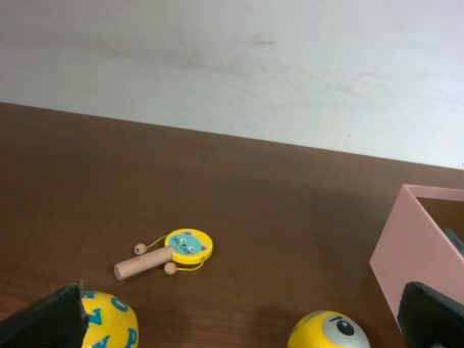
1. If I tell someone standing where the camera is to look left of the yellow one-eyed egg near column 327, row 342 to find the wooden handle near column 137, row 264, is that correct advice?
yes
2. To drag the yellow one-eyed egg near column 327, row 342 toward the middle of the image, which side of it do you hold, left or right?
left
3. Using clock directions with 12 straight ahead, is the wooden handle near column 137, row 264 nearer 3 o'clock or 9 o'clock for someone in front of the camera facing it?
3 o'clock
